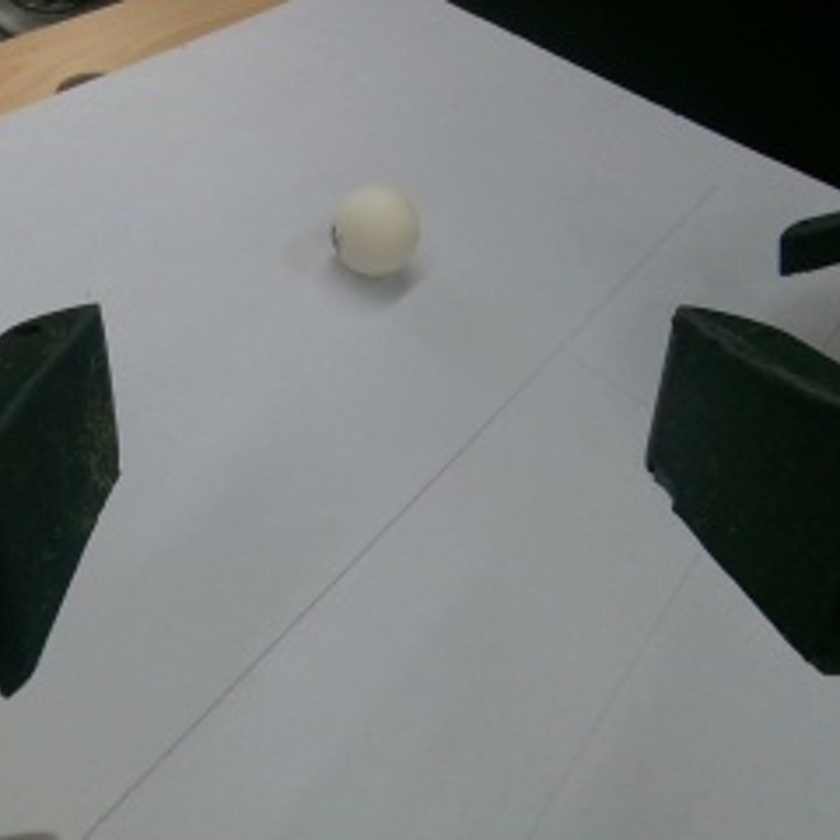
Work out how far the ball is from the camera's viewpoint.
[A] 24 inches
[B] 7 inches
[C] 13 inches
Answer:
C
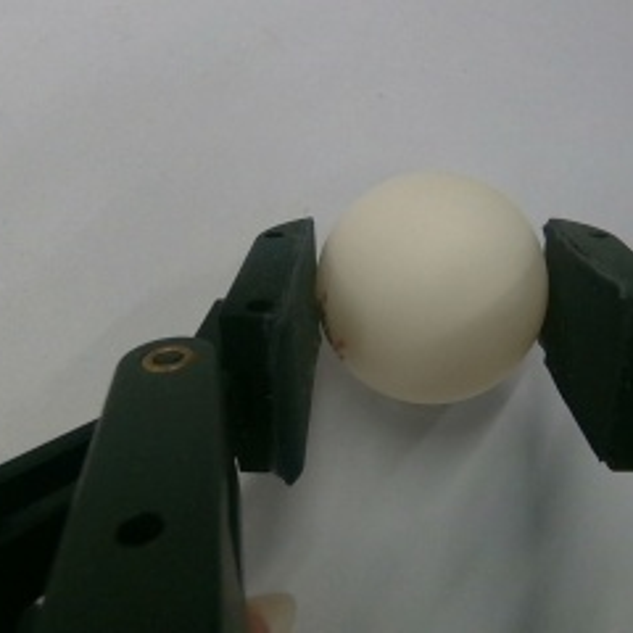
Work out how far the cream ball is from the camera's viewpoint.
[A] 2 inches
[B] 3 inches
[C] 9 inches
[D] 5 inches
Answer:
B
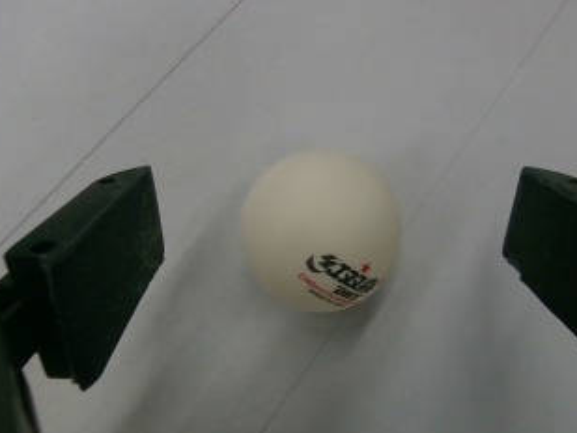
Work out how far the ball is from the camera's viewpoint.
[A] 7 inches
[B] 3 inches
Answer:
B
